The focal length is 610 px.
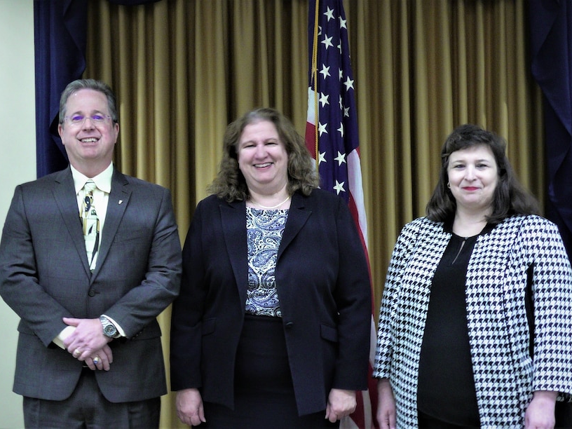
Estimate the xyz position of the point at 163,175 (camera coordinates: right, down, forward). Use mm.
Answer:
(-617, -196, 3097)

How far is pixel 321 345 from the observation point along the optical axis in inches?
80.3

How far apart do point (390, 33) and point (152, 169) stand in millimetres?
1403

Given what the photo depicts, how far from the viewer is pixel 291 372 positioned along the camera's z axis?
200 centimetres

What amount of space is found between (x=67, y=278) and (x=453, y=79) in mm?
2200

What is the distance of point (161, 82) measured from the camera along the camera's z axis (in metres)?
3.11

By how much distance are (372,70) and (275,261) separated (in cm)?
153

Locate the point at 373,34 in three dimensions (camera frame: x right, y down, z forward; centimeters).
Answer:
(45, -93, 319)

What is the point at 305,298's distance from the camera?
6.64 feet

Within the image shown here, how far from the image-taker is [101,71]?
10.3 ft

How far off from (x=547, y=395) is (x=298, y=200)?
3.30 feet

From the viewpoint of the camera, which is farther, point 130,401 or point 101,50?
point 101,50

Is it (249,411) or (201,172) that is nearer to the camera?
(249,411)

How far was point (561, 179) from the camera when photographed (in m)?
3.01

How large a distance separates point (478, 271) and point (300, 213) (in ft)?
2.02

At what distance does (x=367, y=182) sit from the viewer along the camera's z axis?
3.17 meters

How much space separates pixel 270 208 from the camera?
7.10 feet

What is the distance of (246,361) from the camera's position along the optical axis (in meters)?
2.05

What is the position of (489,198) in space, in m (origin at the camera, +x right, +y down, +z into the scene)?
(0.68, -0.05, 2.05)

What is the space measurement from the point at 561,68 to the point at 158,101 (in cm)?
198

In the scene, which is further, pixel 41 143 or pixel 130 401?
pixel 41 143
